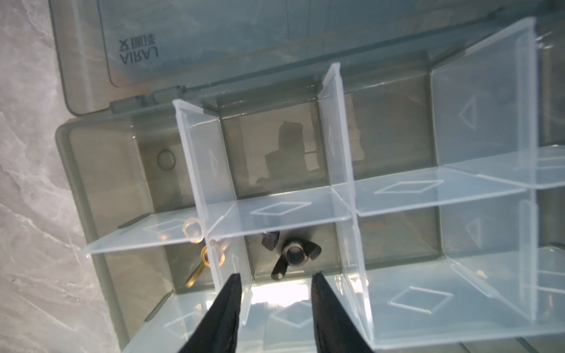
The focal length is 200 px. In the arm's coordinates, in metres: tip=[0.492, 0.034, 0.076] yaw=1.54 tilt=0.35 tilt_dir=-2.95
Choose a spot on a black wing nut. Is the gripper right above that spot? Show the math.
Black wing nut: pixel (293, 255)
Where the gripper would land: (284, 232)
Offset right in the picture ≈ 0.007 m
Offset up in the picture ≈ -0.014 m
Picture right, in the arm's axes = (cos(yaw), sin(yaw)) = (cos(1.54), sin(1.54)) = (0.031, 1.000)
Picture up, in the arm's axes = (-sin(yaw), cos(yaw)) = (-1.000, 0.031)
Move = offset right · picture right + offset up · picture up = 0.007 · (0.031, 1.000) + (-0.014) · (-1.000, 0.031) = (0.014, 0.007) m
New position = tip + move = (0.492, 0.034) + (0.014, 0.007) = (0.506, 0.041) m
Distance to move = √(0.014² + 0.007²) = 0.016 m
Lined up (within 0.02 m)? 0.016 < 0.02, so yes
